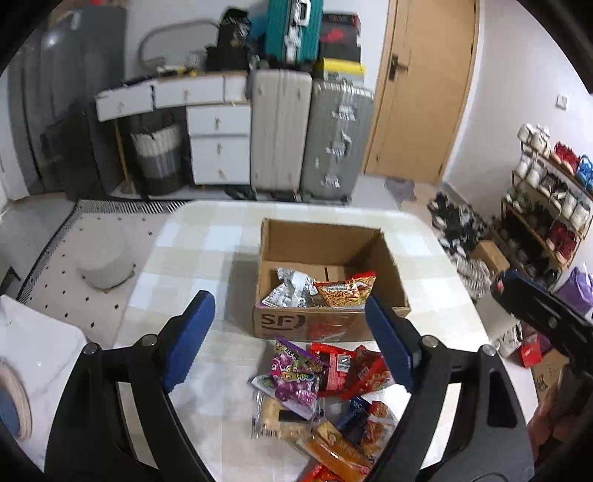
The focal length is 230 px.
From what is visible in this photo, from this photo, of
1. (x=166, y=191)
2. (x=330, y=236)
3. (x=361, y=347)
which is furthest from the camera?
(x=166, y=191)

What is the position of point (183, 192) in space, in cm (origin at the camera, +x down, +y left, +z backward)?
(-28.1, 75.6, -146.4)

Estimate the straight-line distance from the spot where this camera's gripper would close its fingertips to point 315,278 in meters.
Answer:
0.274

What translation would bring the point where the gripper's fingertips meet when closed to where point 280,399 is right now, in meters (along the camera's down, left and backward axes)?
(0.175, 0.013, -0.101)

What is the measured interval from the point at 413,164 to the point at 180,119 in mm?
2107

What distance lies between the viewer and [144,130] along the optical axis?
1.170 metres

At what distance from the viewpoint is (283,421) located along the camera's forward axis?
0.698 ft

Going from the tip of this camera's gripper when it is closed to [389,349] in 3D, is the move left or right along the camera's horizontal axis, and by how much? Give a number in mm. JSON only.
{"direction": "right", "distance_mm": 45}

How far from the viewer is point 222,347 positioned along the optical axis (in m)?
0.299

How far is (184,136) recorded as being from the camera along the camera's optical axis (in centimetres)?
131.0

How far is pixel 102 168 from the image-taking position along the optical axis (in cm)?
121.8

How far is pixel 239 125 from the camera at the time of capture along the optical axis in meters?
1.154

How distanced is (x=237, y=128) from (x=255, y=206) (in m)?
0.805

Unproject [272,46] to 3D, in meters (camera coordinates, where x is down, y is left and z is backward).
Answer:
(-0.990, 0.098, -0.917)

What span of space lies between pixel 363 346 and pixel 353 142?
3.875 feet

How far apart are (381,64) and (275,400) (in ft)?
6.782

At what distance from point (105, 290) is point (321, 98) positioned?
1.469 m

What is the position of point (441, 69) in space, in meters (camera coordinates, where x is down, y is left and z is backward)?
(-1.492, -1.382, -1.336)

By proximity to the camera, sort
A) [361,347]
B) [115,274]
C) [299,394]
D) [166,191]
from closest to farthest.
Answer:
[299,394]
[361,347]
[115,274]
[166,191]

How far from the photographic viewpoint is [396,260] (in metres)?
0.469

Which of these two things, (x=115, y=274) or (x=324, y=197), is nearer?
(x=115, y=274)

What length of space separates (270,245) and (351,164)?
110.3cm

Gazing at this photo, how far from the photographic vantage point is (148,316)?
0.314 m

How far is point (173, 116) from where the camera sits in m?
1.410

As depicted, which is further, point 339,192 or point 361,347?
point 339,192

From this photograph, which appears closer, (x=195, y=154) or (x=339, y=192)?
(x=195, y=154)

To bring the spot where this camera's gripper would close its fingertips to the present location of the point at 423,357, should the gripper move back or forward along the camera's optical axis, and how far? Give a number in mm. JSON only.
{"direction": "back", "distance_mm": 60}
